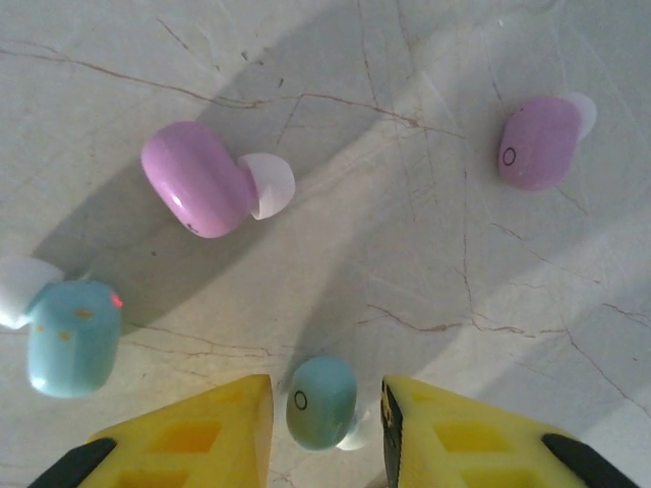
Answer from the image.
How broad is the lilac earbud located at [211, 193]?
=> 1.5 cm.
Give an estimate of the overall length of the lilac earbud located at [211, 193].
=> 2.5 cm.
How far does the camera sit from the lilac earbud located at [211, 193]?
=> 6.8 cm.
